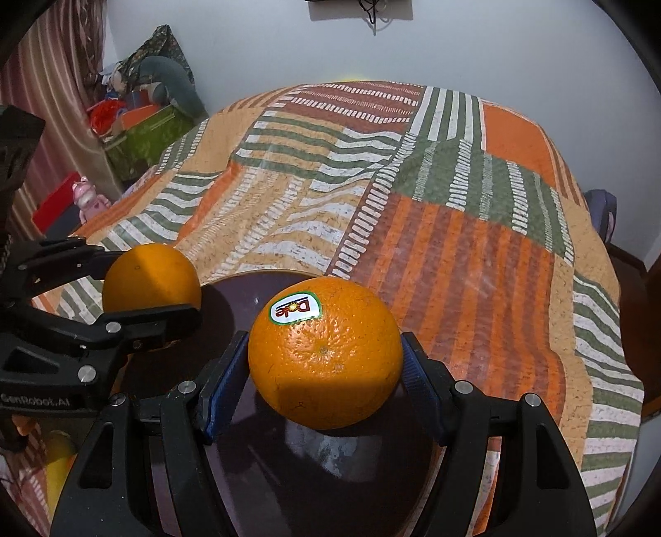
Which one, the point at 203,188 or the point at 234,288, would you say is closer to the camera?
the point at 234,288

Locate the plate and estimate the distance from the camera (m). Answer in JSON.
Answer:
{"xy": [339, 475], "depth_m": 0.095}

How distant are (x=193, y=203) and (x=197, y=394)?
270mm

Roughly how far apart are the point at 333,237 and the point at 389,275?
0.168 feet

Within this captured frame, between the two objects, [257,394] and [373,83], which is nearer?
[257,394]

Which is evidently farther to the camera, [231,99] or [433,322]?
[231,99]

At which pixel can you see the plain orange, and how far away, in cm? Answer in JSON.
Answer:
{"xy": [151, 279], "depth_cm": 10.8}

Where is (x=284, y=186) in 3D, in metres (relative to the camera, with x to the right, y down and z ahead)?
(-0.042, -0.095, 0.264)

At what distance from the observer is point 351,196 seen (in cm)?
20.9

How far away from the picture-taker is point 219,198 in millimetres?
268

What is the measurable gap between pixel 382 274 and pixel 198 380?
0.473 feet

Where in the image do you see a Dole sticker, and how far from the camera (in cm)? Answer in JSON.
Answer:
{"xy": [296, 308], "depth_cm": 9.5}

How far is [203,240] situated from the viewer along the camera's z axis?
0.717 feet

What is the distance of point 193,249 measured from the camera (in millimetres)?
212

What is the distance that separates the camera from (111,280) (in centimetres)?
10.3

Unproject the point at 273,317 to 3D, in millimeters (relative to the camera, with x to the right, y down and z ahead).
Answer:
(-19, 17, 96)

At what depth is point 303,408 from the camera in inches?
3.33

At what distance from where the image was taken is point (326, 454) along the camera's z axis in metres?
0.10

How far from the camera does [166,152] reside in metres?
0.37

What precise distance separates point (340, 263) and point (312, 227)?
0.121 feet
